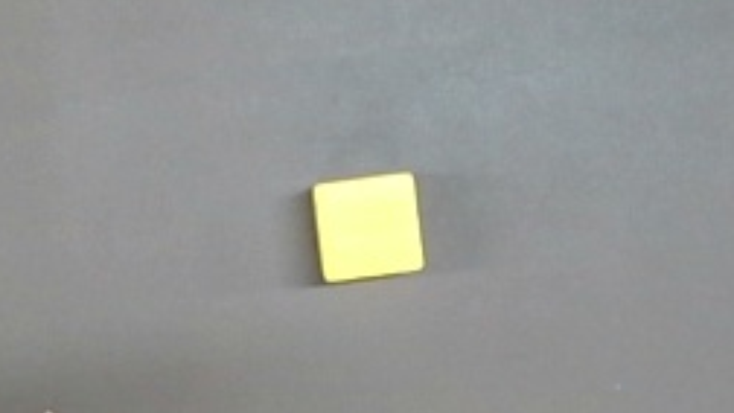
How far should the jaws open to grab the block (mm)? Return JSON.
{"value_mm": 54}
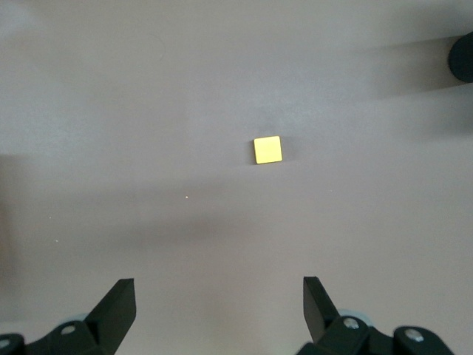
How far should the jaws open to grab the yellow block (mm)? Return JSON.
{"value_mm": 56}
